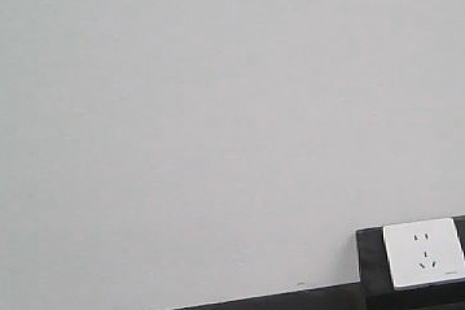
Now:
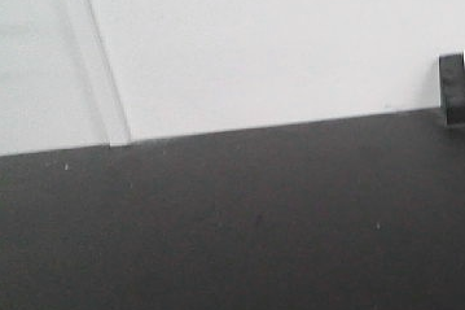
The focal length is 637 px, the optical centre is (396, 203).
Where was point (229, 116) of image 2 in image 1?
[113, 302]
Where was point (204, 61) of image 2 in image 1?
[81, 244]
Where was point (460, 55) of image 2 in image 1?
[379, 231]
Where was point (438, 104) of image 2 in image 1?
[357, 281]
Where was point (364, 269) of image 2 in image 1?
out of view
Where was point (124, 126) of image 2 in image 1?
out of view
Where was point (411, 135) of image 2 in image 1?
out of view
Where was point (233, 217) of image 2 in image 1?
out of view
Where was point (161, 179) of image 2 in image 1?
out of view
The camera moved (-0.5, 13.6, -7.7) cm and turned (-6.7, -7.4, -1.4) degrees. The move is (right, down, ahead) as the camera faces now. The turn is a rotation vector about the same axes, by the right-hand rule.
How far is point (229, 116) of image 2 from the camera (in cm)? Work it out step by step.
Same point in image 1: (113, 302)
Lens distortion: small
Without the rotation = (113, 302) rotated by (6.7, 7.4, 1.4) degrees = (208, 218)
Parallax in y = 218 − 116 = 102 px
Pixels from centre = 218 − 203 = 15 px
Depth = (focal length × move down − pixels from centre × move ahead) ÷ parallax = (637 × 13.6 − 15 × (-7.7)) ÷ 102 = (8663.2 − (-115.5)) ÷ 102 = 8778.7 ÷ 102 = 86.1 cm
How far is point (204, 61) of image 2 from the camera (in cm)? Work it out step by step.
Same point in image 1: (81, 244)
Lens distortion: small
Without the rotation = (81, 244) rotated by (6.7, 7.4, 1.4) degrees = (178, 163)
Parallax in y = 163 − 61 = 102 px
Pixels from centre = 163 − 203 = -40 px
Depth = (focal length × move down − pixels from centre × move ahead) ÷ parallax = (637 × 13.6 − (-40) × (-7.7)) ÷ 102 = (8663.2 − 308) ÷ 102 = 8355.2 ÷ 102 = 81.9 cm
